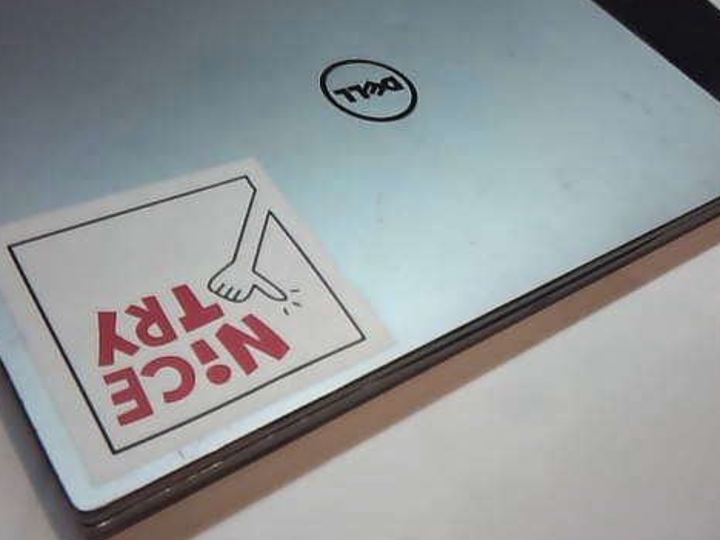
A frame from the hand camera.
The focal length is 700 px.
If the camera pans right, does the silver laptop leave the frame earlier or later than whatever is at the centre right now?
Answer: Earlier
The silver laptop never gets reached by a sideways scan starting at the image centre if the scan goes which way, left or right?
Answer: Right
